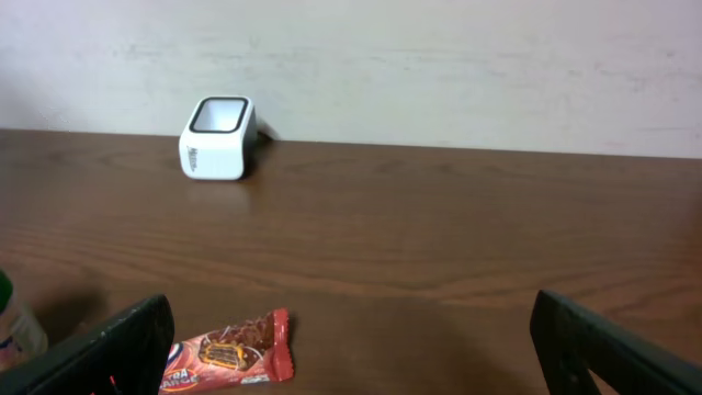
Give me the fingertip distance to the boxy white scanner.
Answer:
The boxy white scanner sits 42.7 cm from the gripper's fingertips.
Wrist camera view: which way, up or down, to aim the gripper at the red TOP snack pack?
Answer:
Going by the hand-eye camera, the hand must shift toward the red TOP snack pack down.
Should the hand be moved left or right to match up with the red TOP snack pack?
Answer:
In this image, the red TOP snack pack sits on the gripper's left.
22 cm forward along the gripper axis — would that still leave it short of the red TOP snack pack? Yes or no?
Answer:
no
